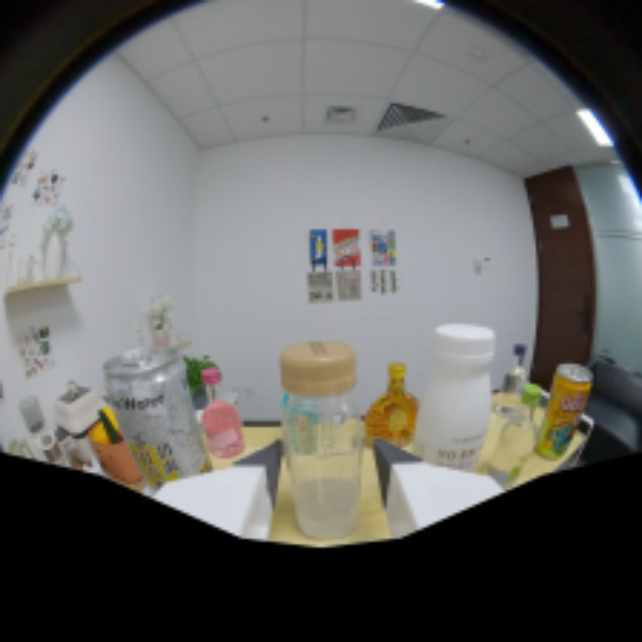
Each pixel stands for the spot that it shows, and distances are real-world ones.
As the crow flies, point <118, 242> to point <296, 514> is 4.4 feet.
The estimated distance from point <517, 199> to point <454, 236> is 4.1 feet.
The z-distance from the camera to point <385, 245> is 6.2 feet.
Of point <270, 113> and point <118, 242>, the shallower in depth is point <118, 242>.
